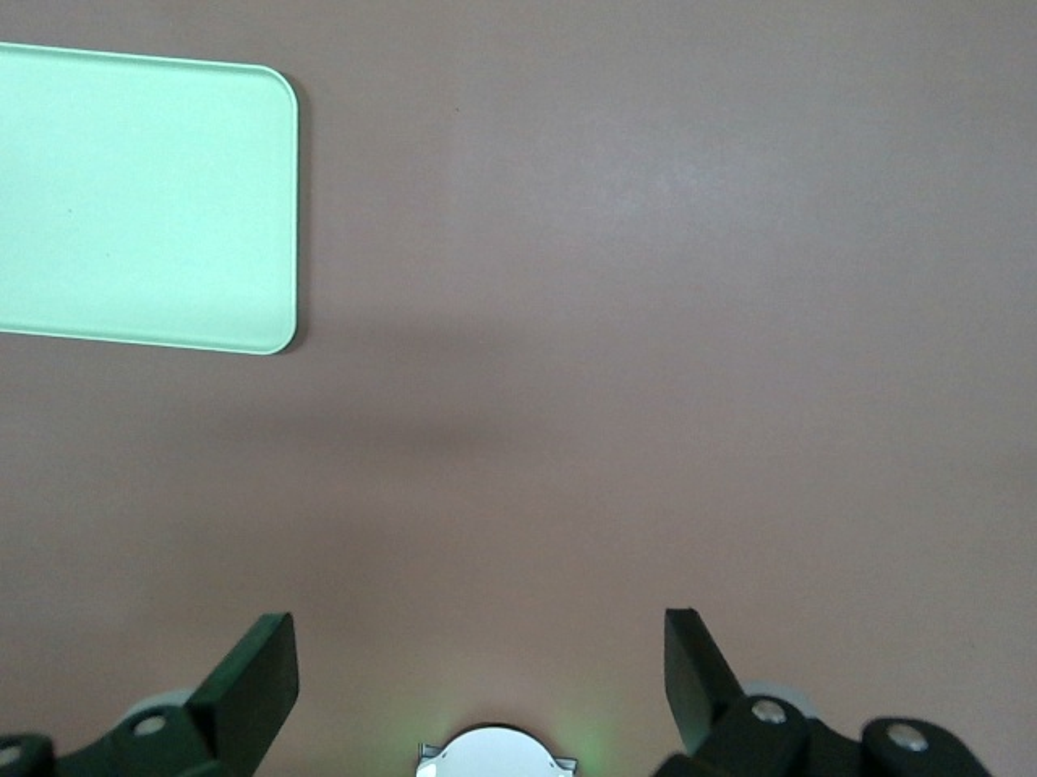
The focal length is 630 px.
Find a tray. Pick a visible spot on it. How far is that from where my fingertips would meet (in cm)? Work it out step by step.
Where the fingertips would meet: pixel (481, 619), depth ≈ 16.4 cm
Tray: pixel (149, 169), depth ≈ 58.9 cm
Forward = object depth - fingertip depth = 58.9 - 16.4 = 42.5 cm
Right of the fingertips ≈ -34.3 cm
Down from the fingertips ≈ -27.1 cm
Distance = sqrt(forward^2 + right^2 + down^2) = sqrt(42.5^2 + (-34.3)^2 + (-27.1)^2) = 61.0 cm
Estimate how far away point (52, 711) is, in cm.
73.3
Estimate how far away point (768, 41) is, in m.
0.544
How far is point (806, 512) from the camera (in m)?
0.639
